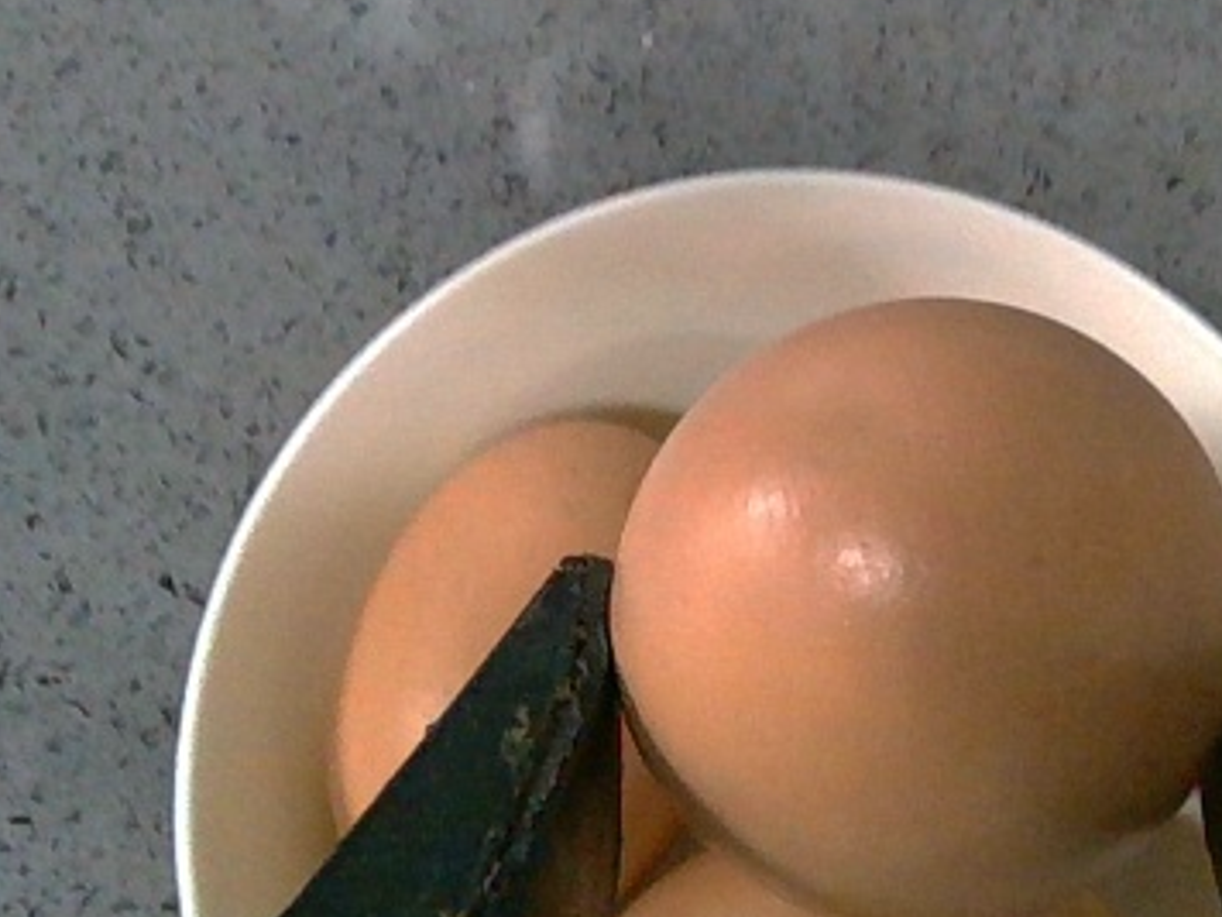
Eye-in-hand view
<question>Which horizontal direction does the white bowl at (629,300) take toward the egg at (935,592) in this image, right or left? Return JSON.</question>
<answer>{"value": "right"}</answer>
<question>Does the egg measure narrower than 1 inch? Return JSON.</question>
<answer>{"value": false}</answer>
<question>Which way does the egg have to go in the picture to reach the white bowl at (629,300)? Up or down? Return JSON.</question>
<answer>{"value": "up"}</answer>
